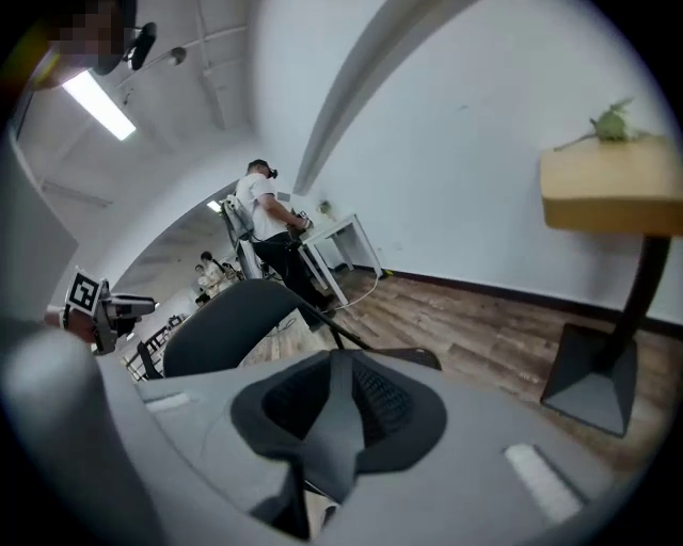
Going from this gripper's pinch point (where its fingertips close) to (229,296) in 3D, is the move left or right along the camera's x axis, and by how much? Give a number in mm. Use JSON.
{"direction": "left", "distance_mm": 323}

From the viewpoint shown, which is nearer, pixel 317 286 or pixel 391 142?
pixel 391 142

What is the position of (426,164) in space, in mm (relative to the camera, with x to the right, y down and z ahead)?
(437, -562, 694)

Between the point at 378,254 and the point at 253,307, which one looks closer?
the point at 253,307

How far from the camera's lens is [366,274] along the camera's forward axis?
2028 millimetres

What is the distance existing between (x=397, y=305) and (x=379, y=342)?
14.11 inches

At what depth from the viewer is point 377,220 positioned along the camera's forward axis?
133.3cm

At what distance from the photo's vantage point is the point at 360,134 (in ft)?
2.918

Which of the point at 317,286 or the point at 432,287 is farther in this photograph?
the point at 317,286

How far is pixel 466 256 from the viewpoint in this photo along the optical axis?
0.805 metres

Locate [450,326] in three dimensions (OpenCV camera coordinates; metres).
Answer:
(0.613, 0.309, 0.787)

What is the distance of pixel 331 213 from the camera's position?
1958 mm

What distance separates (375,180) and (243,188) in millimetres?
1018

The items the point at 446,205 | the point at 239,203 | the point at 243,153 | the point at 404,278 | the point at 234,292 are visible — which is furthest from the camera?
the point at 243,153

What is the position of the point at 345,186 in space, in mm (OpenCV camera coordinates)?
(26, -807, 1400)

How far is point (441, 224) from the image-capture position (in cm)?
84.6

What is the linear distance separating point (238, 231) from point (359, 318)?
1192 mm

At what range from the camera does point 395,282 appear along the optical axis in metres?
1.525

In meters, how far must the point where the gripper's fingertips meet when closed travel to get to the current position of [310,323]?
1.497

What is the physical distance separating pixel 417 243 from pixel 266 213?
3.873ft

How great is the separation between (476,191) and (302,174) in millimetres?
1862

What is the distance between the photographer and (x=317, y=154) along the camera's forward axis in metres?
1.420

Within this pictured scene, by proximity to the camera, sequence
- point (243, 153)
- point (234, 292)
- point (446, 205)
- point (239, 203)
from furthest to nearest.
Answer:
1. point (243, 153)
2. point (239, 203)
3. point (446, 205)
4. point (234, 292)

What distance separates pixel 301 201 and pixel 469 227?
251.6 cm

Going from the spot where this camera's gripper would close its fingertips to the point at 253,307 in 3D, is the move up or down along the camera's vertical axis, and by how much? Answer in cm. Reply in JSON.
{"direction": "down", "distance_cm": 5.1}

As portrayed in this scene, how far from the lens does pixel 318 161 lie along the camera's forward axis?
1.493 meters

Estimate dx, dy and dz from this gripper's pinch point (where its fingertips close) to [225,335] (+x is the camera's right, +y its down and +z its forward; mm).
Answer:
(-309, 118, 258)
